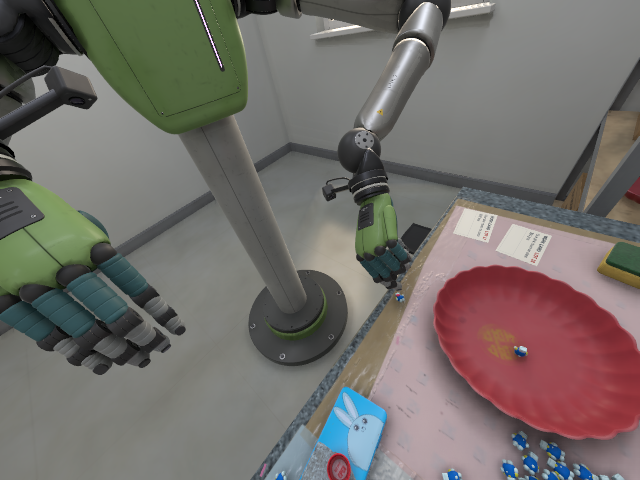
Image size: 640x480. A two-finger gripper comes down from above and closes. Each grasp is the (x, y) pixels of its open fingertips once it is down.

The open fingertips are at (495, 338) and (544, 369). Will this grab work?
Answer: Yes

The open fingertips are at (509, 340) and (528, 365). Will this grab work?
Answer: Yes

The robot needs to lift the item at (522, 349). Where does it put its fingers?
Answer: [[512, 363], [525, 342]]

